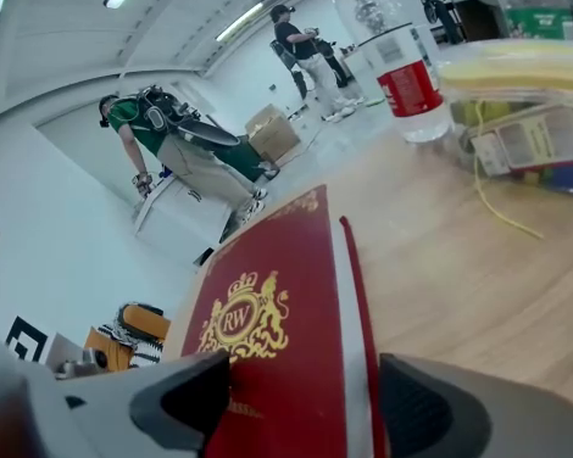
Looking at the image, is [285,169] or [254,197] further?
[285,169]

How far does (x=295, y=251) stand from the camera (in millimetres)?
114

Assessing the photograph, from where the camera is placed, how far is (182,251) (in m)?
1.516

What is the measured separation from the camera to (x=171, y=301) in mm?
1359

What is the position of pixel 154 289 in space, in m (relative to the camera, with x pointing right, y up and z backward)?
(-1.101, -0.453, -1.297)

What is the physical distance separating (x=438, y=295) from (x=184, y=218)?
1545mm

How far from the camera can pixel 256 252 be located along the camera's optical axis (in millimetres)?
132

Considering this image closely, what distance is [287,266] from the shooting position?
11.0cm

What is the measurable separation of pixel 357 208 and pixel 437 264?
97mm

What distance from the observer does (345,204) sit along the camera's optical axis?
0.197 m

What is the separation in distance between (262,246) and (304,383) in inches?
3.62

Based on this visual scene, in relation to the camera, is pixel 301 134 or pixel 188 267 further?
pixel 301 134

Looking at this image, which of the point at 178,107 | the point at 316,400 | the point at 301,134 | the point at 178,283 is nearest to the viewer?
the point at 316,400

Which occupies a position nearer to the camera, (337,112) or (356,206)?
(356,206)

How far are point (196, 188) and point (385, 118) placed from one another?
1715 mm

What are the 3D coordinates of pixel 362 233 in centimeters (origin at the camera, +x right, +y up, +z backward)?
(6.7, -0.3, -15.5)

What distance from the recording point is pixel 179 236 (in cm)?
140.5

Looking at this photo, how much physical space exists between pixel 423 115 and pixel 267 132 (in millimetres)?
2562

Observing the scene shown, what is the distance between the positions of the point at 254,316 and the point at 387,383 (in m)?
0.078

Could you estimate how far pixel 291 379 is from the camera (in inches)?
2.58

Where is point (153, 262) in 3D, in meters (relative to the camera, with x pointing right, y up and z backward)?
(-1.161, -0.249, -1.404)

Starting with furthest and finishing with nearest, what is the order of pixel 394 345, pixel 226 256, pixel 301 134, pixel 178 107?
1. pixel 301 134
2. pixel 178 107
3. pixel 226 256
4. pixel 394 345

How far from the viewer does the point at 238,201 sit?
1.678 meters
